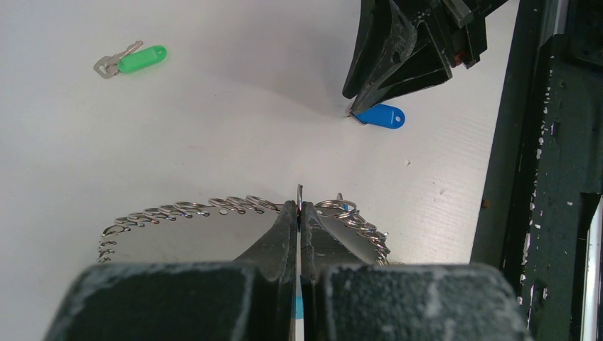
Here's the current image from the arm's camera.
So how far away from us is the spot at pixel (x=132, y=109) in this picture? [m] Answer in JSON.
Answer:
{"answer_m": 0.288}
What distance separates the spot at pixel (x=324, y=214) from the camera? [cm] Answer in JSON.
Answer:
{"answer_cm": 25.3}
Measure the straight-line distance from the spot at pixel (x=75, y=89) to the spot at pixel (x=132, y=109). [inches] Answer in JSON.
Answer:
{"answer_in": 2.5}
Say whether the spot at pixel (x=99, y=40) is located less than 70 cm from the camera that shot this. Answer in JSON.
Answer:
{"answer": true}
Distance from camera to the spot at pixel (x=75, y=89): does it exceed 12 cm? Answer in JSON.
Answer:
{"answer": true}
